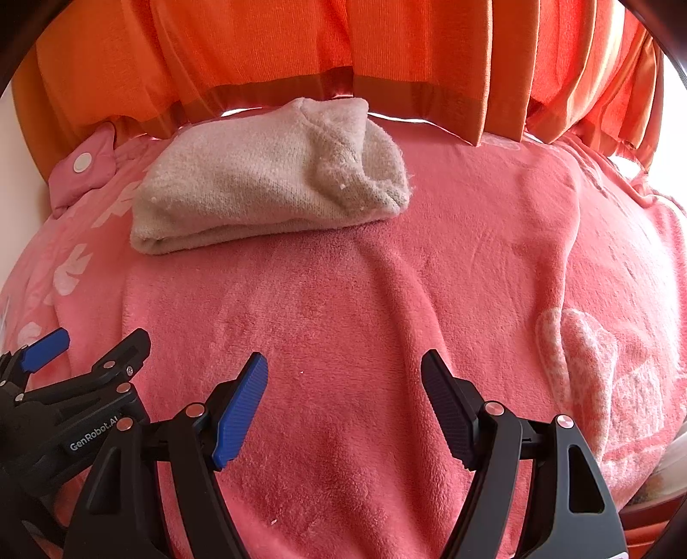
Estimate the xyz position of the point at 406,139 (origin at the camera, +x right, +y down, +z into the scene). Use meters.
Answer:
(0.095, -0.213, 0.335)

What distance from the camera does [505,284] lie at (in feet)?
0.65

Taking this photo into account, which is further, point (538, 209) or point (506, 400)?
point (538, 209)

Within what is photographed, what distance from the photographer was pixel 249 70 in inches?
13.72

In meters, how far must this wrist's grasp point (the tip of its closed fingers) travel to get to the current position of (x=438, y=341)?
0.09

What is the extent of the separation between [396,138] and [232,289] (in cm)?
30.1

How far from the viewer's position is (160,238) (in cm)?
25.3

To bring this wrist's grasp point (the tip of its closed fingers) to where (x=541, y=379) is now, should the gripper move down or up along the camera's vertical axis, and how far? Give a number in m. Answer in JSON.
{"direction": "down", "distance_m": 0.037}

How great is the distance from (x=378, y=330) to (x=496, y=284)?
11.1 centimetres

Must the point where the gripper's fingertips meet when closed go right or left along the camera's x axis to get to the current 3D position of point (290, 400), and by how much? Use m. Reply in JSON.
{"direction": "left", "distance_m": 0.037}

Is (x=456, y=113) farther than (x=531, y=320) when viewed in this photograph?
Yes

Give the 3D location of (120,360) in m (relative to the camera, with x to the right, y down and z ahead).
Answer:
(-0.144, 0.048, 0.123)

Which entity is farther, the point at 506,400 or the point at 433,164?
the point at 433,164

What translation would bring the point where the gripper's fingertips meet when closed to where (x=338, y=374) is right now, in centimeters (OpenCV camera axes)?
(-0.3, 2.7, 5.3)

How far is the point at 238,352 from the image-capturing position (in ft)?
0.66

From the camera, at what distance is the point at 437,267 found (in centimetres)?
21.5

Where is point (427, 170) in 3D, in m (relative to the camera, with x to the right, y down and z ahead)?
(0.104, -0.141, 0.288)

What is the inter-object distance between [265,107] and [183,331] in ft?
1.50

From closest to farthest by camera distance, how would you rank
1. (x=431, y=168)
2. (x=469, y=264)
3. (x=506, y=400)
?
(x=506, y=400) → (x=469, y=264) → (x=431, y=168)

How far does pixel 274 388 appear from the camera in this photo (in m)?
0.18

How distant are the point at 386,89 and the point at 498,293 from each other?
1.228 ft

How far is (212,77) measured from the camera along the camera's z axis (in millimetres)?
345

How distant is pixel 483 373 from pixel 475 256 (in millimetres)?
105

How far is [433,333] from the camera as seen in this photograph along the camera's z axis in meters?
0.18

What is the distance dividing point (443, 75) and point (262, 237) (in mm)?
364

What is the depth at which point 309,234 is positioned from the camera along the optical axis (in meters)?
0.26

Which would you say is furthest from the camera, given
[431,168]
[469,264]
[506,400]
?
[431,168]
